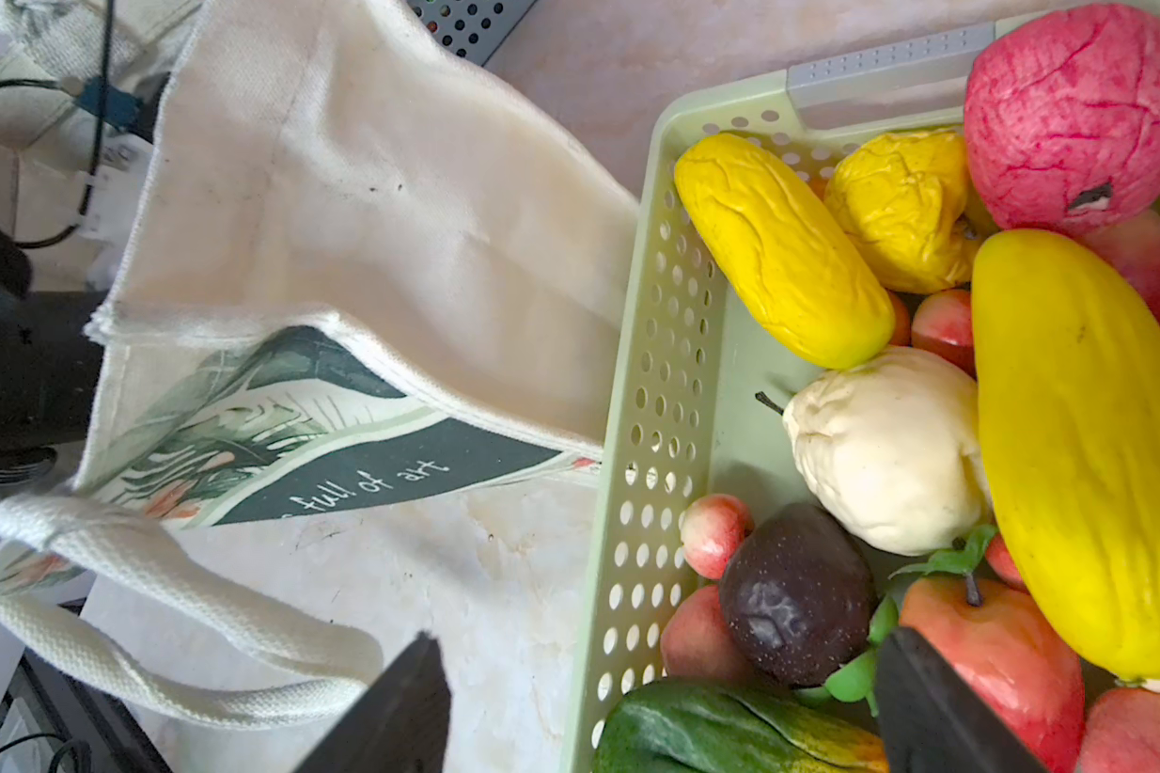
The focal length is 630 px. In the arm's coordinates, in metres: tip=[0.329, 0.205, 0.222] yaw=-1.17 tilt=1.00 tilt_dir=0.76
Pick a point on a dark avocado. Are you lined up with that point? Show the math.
Dark avocado: pixel (795, 589)
Spot straight below the gripper: (897, 635)
Error right in the image ≈ -0.021 m
Error up in the image ≈ 0.015 m
Image right, in the arm's axes = (cos(yaw), sin(yaw)) = (cos(-1.17), sin(-1.17)) = (0.390, -0.921)
Image up, in the arm's axes = (-sin(yaw), cos(yaw)) = (0.921, 0.390)
Move = error right × image right + error up × image up = -0.021 × (0.390, -0.921) + 0.015 × (0.921, 0.390) = (0.006, 0.025) m
Goal = tip + move = (0.329, 0.205) + (0.006, 0.025) = (0.335, 0.230) m
Length of the move = √(0.006² + 0.025²) = 0.026 m
Lined up (within 0.02 m)? 0.026 ≥ 0.02, so no
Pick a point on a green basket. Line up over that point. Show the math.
Green basket: pixel (696, 436)
Spot straight below the gripper: (897, 635)
Error right in the image ≈ -0.077 m
Error up in the image ≈ 0.083 m
Image right, in the arm's axes = (cos(yaw), sin(yaw)) = (cos(-1.17), sin(-1.17)) = (0.390, -0.921)
Image up, in the arm's axes = (-sin(yaw), cos(yaw)) = (0.921, 0.390)
Move = error right × image right + error up × image up = -0.077 × (0.390, -0.921) + 0.083 × (0.921, 0.390) = (0.046, 0.103) m
Goal = tip + move = (0.329, 0.205) + (0.046, 0.103) = (0.375, 0.308) m
Length of the move = √(0.046² + 0.103²) = 0.113 m
Lined up before the move (within 0.02 m)? 0.113 ≥ 0.02, so no
